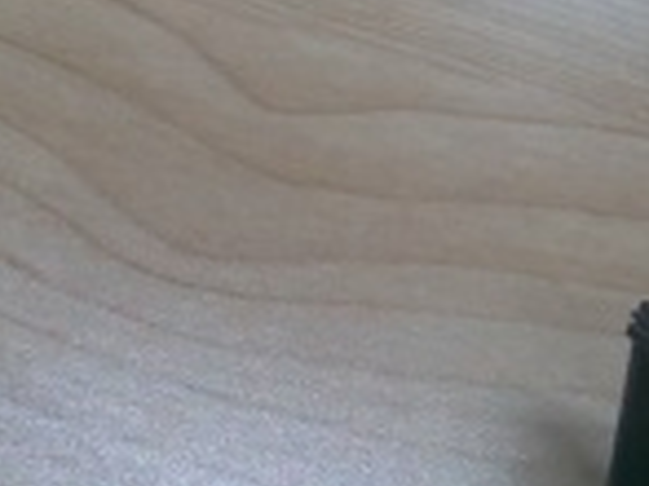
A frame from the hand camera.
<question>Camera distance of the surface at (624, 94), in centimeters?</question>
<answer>14 centimeters</answer>
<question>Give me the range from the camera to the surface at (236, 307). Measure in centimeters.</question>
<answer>12 centimeters</answer>
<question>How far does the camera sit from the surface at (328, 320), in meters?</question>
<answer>0.12 meters</answer>
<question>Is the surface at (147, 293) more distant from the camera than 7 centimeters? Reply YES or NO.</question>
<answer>YES</answer>
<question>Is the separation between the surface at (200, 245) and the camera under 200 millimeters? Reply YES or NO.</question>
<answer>YES</answer>
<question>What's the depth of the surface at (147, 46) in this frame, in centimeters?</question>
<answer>13 centimeters</answer>
